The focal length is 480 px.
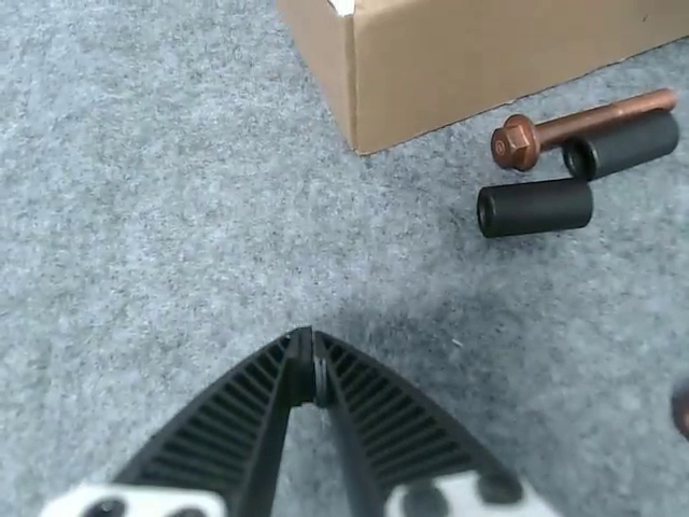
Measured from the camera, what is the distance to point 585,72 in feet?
0.66

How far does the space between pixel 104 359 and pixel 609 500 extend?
0.17 meters

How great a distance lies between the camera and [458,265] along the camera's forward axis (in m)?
0.17

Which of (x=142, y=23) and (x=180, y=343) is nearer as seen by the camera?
(x=180, y=343)

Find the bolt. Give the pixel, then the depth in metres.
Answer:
[581,119], 0.182 metres

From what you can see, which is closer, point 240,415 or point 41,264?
point 240,415

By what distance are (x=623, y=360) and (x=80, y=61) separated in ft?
0.81

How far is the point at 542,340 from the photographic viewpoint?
162 mm

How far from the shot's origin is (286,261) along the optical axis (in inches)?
6.93

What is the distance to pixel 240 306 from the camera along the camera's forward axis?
0.17 m

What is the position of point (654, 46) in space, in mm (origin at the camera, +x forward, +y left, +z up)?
(204, -131, 89)

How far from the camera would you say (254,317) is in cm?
16.8

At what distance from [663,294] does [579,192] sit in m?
0.05

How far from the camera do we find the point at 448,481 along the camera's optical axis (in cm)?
7.6

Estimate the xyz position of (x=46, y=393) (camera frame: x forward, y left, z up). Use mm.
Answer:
(162, 98, -45)

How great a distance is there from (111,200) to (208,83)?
6.5cm

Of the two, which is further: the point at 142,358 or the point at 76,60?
the point at 76,60

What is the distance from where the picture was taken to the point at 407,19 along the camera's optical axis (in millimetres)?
141
